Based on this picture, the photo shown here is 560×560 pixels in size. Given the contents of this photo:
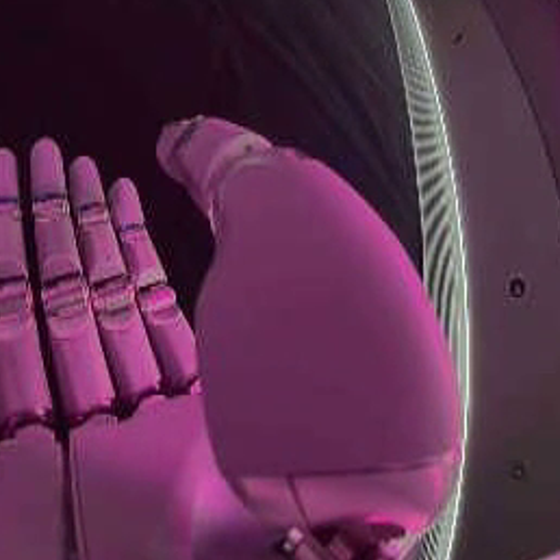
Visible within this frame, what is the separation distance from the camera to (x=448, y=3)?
1.582 meters

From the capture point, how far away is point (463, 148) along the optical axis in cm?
151.3

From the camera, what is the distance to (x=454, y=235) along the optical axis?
1493mm

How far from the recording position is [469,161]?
58.10 inches

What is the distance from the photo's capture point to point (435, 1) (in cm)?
167.6

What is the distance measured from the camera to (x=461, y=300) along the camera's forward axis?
143.1 cm
